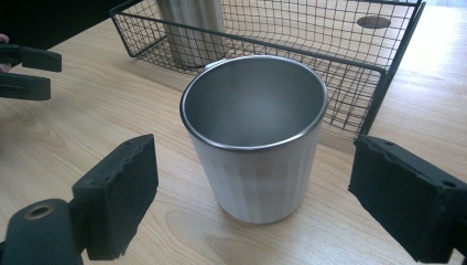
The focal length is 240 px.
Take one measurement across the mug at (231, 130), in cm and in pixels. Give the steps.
Real span ~ 7.7 cm
Edge pixels: (181, 118), (314, 152)
Span in the image = sqrt((314 - 181)**2 + (152 - 118)**2) = 137 px
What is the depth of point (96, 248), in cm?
6.3
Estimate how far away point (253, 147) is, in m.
0.11
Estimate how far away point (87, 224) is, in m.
0.06
